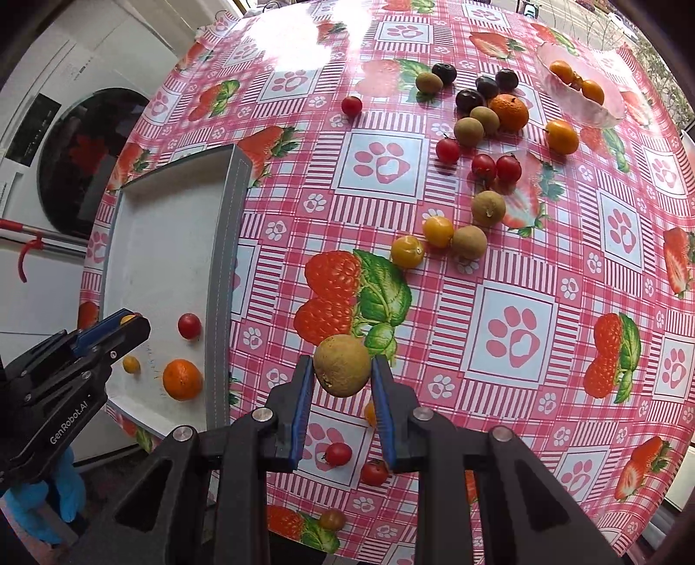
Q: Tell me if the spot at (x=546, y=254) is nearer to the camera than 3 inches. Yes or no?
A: no
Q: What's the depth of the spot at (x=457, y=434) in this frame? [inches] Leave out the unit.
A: 2.5
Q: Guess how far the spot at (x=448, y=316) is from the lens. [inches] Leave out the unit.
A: 7.2
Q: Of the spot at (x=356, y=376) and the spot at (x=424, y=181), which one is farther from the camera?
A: spot at (x=424, y=181)
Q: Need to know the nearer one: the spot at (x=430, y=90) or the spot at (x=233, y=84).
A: spot at (x=430, y=90)
